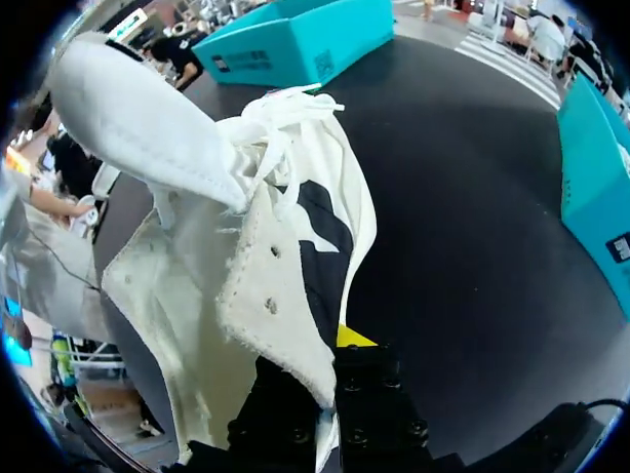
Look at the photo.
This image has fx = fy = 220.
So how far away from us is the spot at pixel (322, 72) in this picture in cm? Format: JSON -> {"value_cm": 27.3}
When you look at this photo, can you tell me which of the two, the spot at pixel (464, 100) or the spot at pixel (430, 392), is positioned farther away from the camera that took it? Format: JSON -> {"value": "spot at pixel (464, 100)"}
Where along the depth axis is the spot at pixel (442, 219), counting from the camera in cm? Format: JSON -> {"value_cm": 18.9}
